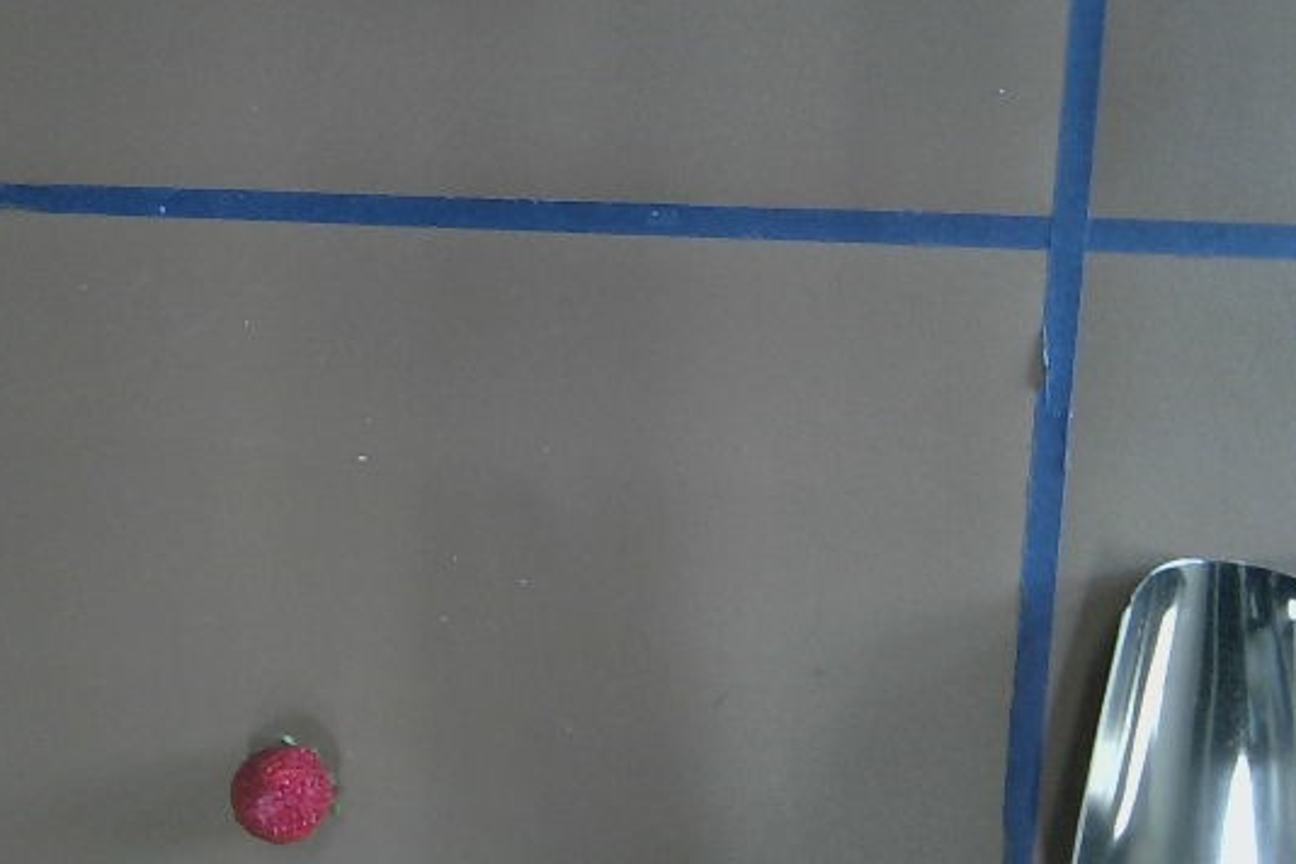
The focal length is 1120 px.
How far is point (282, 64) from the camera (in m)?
0.368
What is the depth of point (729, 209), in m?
0.349
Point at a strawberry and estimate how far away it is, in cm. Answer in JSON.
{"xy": [280, 789], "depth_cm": 35.5}
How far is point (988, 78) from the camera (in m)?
0.336
